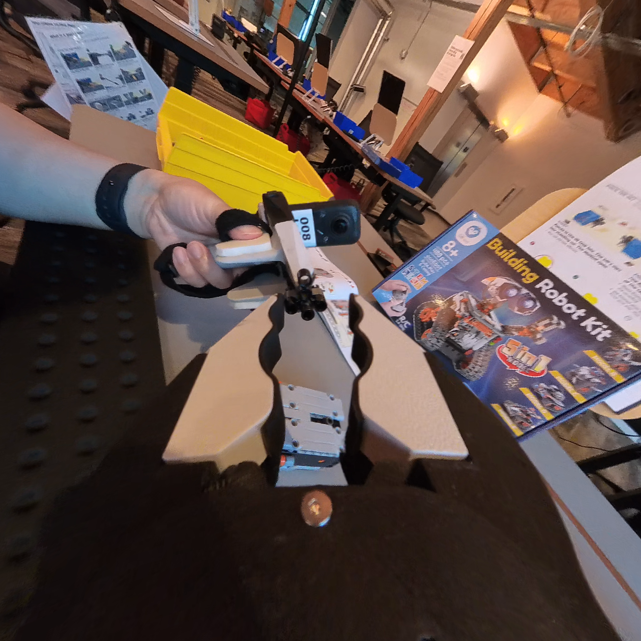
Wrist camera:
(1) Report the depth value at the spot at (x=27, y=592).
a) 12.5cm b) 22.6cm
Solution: a) 12.5cm
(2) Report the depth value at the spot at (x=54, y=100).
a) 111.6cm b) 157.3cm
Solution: a) 111.6cm
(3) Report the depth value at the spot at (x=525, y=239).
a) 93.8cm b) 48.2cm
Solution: b) 48.2cm
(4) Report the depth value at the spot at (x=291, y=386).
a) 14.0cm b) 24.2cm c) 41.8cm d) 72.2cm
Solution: b) 24.2cm
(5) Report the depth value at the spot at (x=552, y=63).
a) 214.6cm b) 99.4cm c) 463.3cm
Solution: c) 463.3cm
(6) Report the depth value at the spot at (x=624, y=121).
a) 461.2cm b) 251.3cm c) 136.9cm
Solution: a) 461.2cm
